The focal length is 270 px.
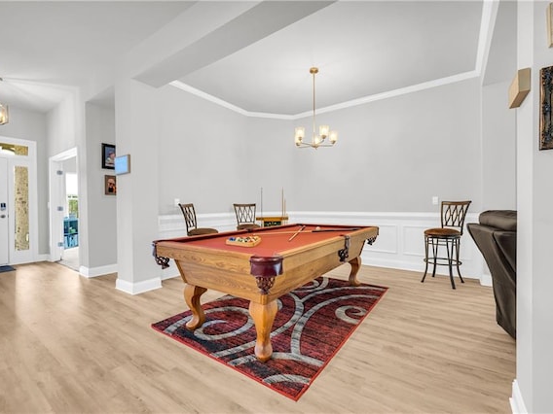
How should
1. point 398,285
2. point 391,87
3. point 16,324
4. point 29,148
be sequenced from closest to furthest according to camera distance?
point 16,324, point 398,285, point 391,87, point 29,148

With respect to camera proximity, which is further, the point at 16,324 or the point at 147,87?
the point at 147,87

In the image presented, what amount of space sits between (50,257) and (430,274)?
707 centimetres

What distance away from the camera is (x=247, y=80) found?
423 cm

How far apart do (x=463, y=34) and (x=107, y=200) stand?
18.0ft

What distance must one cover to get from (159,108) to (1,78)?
236 cm

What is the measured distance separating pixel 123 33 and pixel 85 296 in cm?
311

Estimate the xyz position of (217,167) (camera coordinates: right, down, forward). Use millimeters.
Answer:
(-1094, -738, 5056)

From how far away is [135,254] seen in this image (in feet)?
11.2

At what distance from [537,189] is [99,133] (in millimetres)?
5323

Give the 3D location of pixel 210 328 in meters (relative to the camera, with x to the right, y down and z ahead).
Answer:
(-0.56, 1.05, 2.33)

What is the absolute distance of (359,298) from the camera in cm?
300

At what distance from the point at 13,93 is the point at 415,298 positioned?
22.7 feet

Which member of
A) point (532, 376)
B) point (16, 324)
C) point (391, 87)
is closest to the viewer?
point (532, 376)

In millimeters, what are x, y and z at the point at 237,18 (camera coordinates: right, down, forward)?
(-326, -1571, 2248)

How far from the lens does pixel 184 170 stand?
178 inches

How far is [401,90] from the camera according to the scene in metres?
4.44

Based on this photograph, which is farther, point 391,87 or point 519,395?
point 391,87

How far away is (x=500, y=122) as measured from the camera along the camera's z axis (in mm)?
3426

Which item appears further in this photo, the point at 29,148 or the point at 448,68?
the point at 29,148

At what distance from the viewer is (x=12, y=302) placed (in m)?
3.16

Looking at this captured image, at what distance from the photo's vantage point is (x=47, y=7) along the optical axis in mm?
2669

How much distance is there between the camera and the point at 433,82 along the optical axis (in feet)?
13.6
